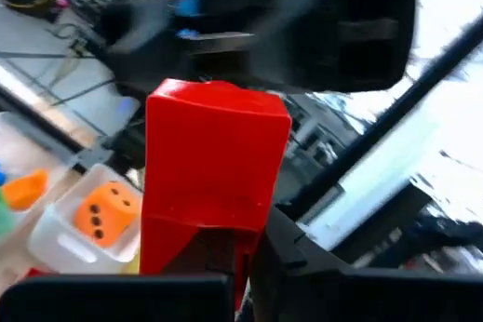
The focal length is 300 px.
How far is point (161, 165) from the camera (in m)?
0.07
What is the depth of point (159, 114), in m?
0.07
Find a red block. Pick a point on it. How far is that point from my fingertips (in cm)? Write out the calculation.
Where the fingertips would meet: pixel (235, 210), depth ≈ 11.0 cm
Red block: pixel (214, 173), depth ≈ 7.2 cm
Ahead = object depth - fingertip depth = 7.2 - 11.0 = -3.8 cm
Right of the fingertips ≈ -0.8 cm
Down from the fingertips ≈ -1.5 cm
Total distance = sqrt(ahead^2 + right^2 + down^2) = sqrt((-3.8)^2 + (-0.8)^2 + (-1.5)^2) = 4.2 cm
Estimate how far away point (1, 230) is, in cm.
38.7
